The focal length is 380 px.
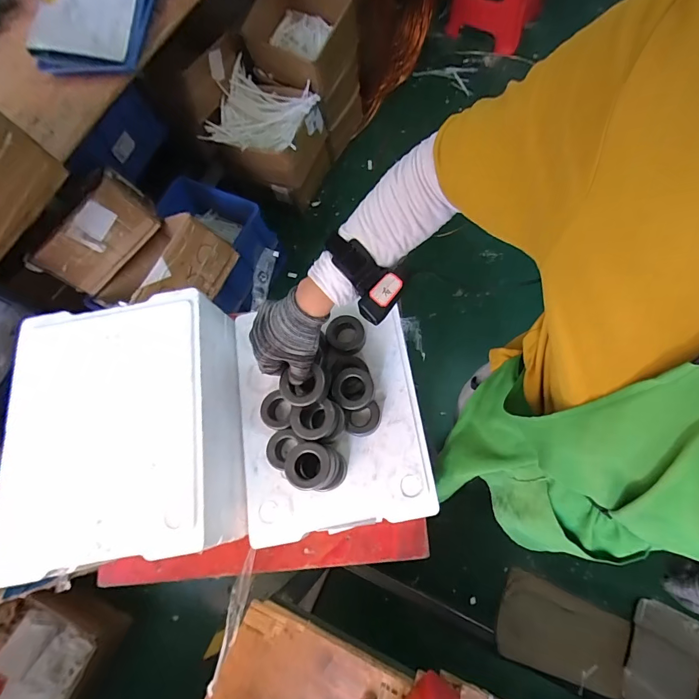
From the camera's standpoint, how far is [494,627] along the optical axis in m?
1.125

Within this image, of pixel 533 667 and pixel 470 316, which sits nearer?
pixel 533 667

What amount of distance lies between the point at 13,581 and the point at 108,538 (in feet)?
0.426

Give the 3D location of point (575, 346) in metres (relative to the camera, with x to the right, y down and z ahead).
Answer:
(0.162, -0.002, 0.253)

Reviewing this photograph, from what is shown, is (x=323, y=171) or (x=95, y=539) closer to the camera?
(x=95, y=539)

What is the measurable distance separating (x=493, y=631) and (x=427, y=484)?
0.947 metres

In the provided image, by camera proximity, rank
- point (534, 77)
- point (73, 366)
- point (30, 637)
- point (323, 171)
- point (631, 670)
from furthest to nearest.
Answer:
point (323, 171)
point (30, 637)
point (631, 670)
point (73, 366)
point (534, 77)

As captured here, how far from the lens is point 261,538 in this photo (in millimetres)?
567

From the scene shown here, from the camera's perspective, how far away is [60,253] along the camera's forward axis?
1.146m

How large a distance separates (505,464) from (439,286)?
3.751 ft

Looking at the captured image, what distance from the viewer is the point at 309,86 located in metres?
1.402

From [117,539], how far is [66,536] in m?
0.068

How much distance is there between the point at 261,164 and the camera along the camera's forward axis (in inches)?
57.94

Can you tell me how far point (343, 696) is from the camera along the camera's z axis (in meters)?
0.640

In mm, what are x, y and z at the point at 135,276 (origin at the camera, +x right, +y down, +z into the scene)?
(-655, -226, 1283)

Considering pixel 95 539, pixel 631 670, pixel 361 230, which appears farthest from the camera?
pixel 631 670

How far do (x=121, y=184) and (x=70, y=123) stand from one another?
163 mm

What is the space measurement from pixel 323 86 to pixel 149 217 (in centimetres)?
78.4

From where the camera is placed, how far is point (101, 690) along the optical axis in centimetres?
119.2

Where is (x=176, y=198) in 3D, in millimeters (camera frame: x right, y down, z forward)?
(-585, -524, 1420)

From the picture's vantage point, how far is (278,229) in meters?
1.673

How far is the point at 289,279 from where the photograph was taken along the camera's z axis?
1.612m
